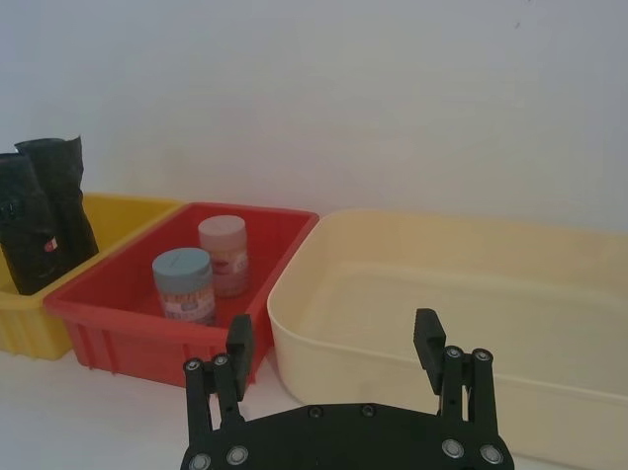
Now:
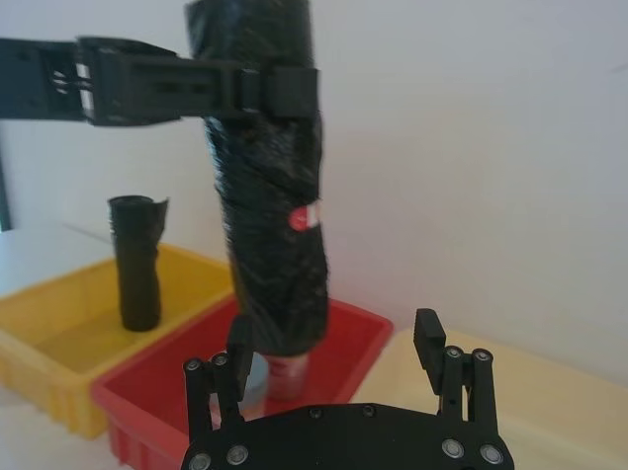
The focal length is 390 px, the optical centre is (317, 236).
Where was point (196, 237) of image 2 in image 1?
[116, 182]
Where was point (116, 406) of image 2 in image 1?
[73, 309]
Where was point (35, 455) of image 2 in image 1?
[4, 381]
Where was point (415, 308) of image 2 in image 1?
[337, 202]
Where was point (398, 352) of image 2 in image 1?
[326, 237]
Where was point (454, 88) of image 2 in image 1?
out of view
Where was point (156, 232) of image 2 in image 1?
[76, 172]
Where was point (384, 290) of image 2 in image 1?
[307, 193]
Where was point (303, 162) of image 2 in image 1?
moved
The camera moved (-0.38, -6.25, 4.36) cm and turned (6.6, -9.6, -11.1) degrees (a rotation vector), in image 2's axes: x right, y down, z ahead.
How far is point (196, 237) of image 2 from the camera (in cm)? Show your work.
Match in image 1: (116, 182)
Lens distortion: small
Without the rotation = (116, 182) rotated by (-6.6, 9.6, 11.1) degrees = (203, 200)
Disparity in y = 200 − 237 = -37 px
Pixels from centre = 200 − 236 = -36 px
Depth = (focal length × move down − pixels from centre × move ahead) / disparity = (390 × (-6.25) − (-36) × 4.36) / (-37) = (-2437.5 − (-156.96)) / (-37) = -2280.54 / (-37) = 61.6 cm
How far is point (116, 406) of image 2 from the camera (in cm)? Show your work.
Match in image 1: (73, 309)
Lens distortion: small
Without the rotation = (73, 309) rotated by (-6.6, 9.6, 11.1) degrees = (139, 308)
Disparity in y = 308 − 406 = -98 px
Pixels from centre = 308 − 236 = 72 px
Depth = (focal length × move down − pixels from centre × move ahead) / disparity = (390 × (-6.25) − 72 × 4.36) / (-98) = (-2437.5 − 313.92) / (-98) = -2751.42 / (-98) = 28.1 cm
